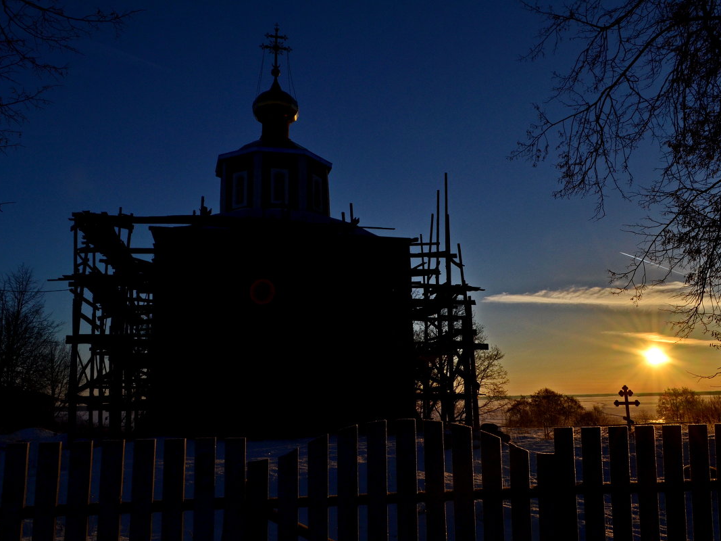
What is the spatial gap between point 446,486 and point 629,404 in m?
19.5

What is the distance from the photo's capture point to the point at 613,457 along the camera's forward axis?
4.71 metres

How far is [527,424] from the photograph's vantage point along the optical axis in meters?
35.2

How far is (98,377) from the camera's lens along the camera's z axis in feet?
64.7

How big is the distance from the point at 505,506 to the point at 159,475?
20.8 ft

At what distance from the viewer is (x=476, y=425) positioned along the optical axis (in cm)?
1994

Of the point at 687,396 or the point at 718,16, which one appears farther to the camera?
the point at 687,396

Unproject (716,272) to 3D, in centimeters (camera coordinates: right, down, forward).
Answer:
(404, 3, 633)

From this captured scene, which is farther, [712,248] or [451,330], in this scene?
[451,330]

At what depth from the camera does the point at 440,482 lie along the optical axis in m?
4.45

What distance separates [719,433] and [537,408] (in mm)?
38404

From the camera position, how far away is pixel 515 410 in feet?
135

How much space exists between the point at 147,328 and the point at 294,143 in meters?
11.1

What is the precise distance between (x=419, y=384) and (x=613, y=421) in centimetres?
1317

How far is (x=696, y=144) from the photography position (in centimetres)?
610

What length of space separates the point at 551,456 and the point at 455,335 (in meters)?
16.1

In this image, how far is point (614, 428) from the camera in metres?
4.56

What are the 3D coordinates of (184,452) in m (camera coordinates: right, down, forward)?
(-1.37, 1.41, 4.47)

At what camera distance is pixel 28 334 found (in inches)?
1589

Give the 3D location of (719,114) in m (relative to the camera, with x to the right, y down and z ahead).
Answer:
(3.81, -1.65, 5.93)

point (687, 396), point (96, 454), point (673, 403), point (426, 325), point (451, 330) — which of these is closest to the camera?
point (96, 454)

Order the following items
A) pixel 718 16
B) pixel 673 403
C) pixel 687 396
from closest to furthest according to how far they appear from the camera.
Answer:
pixel 718 16 < pixel 673 403 < pixel 687 396

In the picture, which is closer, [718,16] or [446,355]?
[718,16]
